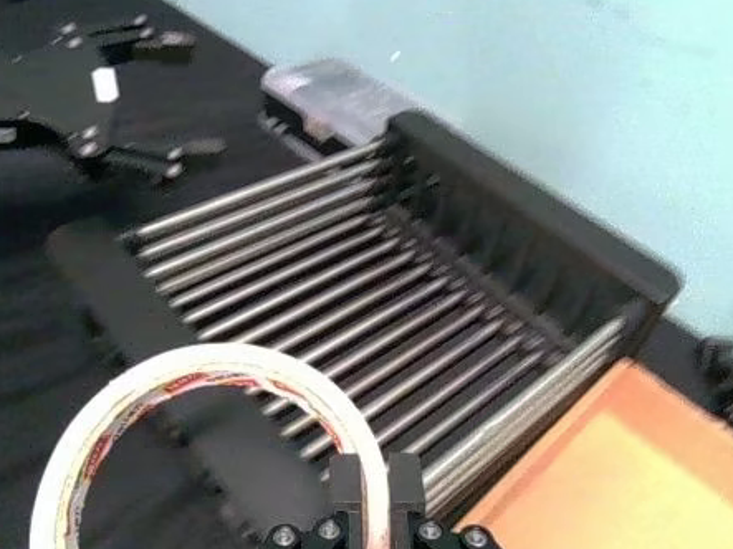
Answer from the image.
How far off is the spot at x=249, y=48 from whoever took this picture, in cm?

73.2 centimeters

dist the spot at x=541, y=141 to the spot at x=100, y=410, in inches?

15.8 inches

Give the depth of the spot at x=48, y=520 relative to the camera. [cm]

16.9 centimeters

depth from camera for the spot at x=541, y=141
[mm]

497 millimeters

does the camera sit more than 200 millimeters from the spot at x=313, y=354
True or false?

true

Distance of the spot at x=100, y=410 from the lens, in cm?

18.3 centimeters

